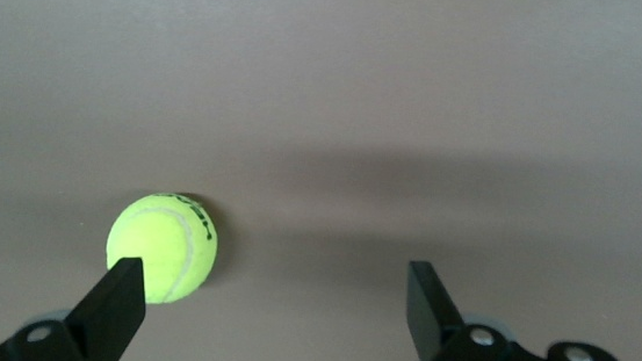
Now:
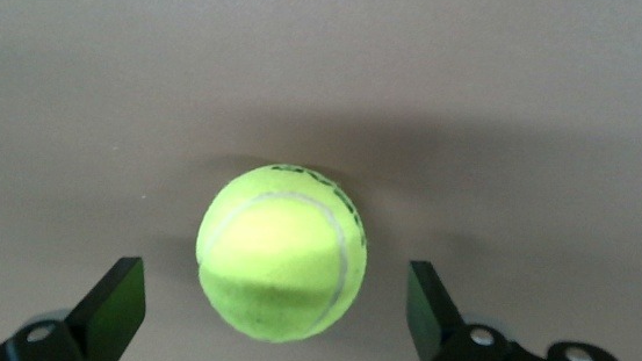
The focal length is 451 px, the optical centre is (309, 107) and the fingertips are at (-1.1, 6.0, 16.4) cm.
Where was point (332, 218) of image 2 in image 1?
[184, 222]
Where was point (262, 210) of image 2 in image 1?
[140, 219]
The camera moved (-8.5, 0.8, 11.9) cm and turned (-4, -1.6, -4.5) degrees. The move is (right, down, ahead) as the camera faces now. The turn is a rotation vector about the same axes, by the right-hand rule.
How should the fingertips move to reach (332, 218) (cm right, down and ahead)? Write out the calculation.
Match in image 1: (184, 222)
Lens distortion: small
With the camera's turn undone = (184, 222) rotated by (4, 1.6, 4.5) degrees = (192, 179)
Parallax in x = 192 - 332 = -140 px
Pixels from centre = 192 - 309 = -117 px
Depth = (focal length * move right - pixels from centre * move ahead) / parallax = (451 * (-8.5) - (-117) * 11.9) / (-140) = (-3833.5 - (-1392.3)) / (-140) = -2441.2 / (-140) = 17.4 cm
Right of the camera = (x - centre x) * depth / focal length = (332 - 309) * 17.4 / 451 = 0.9 cm
Down from the camera = (y - centre y) * depth / focal length = (218 - 107) * 17.4 / 451 = 4.3 cm
From the fingertips = (right, down, depth) - fingertips = (0.9, 4.3, 17.4) - (-1.1, 6.0, 16.4) = (2.0, -1.7, 1.0) cm
If I closed now, would that point be between the fingertips? maybe
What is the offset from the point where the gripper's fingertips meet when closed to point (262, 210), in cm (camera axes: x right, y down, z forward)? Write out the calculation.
Match in image 1: (140, 219)
Lens distortion: small
With the camera's turn undone = (140, 219) rotated by (4, 1.6, 4.5) degrees = (150, 172)
Parallax in x = 150 - 262 = -112 px
Pixels from centre = 150 - 309 = -159 px
Depth = (focal length * move right - pixels from centre * move ahead) / parallax = (451 * (-8.5) - (-159) * 11.9) / (-112) = (-3833.5 - (-1892.1)) / (-112) = -1941.4 / (-112) = 17.3 cm
Right of the camera = (x - centre x) * depth / focal length = (262 - 309) * 17.3 / 451 = -1.8 cm
Down from the camera = (y - centre y) * depth / focal length = (210 - 107) * 17.3 / 451 = 4.0 cm
From the fingertips = (right, down, depth) - fingertips = (-1.8, 4.0, 17.3) - (-1.1, 6.0, 16.4) = (-0.7, -2.0, 0.9) cm
If I closed now, would that point be between the fingertips? no
